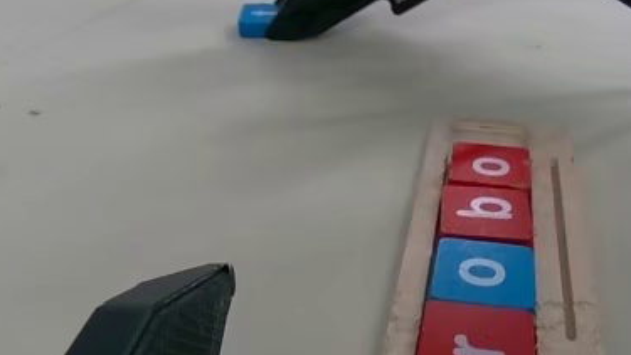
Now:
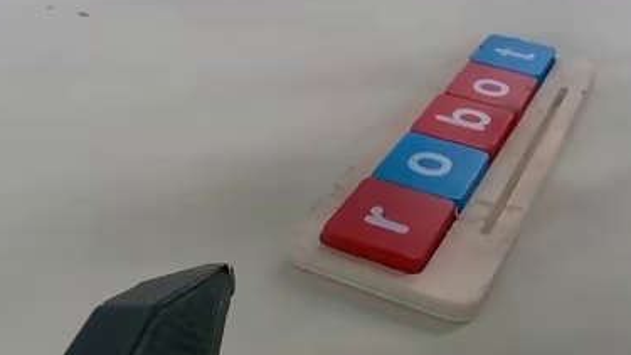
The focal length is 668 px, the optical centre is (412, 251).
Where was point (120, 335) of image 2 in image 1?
on the gripper
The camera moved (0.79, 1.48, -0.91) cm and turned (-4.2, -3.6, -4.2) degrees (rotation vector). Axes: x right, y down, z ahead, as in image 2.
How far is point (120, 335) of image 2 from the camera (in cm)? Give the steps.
Same point in image 1: it moves with the camera, so can't triangulate
Estimated depth ~ 7.0 cm
